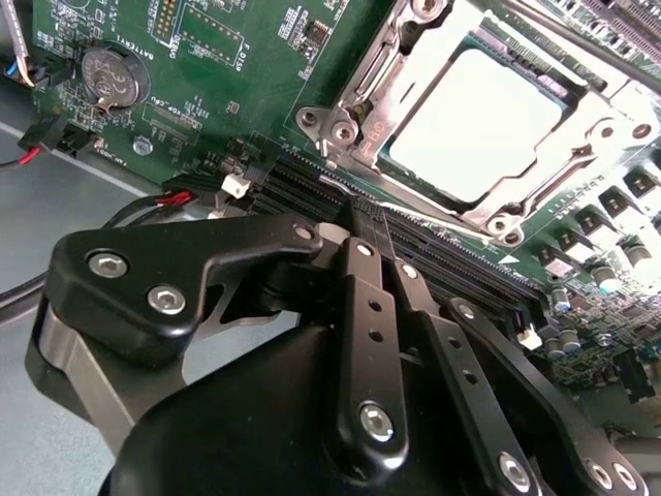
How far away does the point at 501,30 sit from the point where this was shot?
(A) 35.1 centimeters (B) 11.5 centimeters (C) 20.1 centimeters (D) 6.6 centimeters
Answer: B
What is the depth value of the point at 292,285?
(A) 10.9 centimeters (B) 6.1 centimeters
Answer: A
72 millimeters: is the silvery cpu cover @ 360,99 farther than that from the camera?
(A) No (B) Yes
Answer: B
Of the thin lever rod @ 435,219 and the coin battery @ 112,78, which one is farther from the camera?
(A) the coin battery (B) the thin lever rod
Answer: B
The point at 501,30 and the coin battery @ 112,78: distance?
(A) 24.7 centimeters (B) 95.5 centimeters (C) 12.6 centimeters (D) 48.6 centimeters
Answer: C
